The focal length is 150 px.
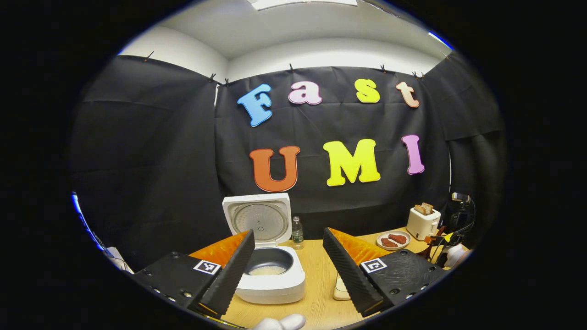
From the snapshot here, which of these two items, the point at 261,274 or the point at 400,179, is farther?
the point at 400,179

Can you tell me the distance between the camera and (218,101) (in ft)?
2.918

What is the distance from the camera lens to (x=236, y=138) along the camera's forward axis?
35.06 inches

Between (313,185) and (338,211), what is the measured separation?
23.6 cm

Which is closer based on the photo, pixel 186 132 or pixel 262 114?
pixel 186 132

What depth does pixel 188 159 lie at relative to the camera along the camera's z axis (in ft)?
2.225

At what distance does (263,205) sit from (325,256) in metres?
0.393

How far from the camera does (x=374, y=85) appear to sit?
776 millimetres

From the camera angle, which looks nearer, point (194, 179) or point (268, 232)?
point (268, 232)

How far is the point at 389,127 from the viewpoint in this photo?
2.493 ft

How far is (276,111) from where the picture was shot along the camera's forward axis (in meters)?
0.874

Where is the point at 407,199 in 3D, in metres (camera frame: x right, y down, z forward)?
(0.770, 0.253, 0.746)

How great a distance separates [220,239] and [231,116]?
0.951 meters

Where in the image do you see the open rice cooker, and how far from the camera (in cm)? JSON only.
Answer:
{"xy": [268, 256], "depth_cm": 46.1}

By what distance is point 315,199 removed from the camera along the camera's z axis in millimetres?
816

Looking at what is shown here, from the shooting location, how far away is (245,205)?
440mm

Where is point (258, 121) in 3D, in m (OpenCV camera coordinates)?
(-0.222, -0.327, 0.881)

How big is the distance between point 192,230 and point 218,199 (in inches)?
11.65

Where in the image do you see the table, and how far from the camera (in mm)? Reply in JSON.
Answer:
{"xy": [316, 275], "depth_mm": 395}
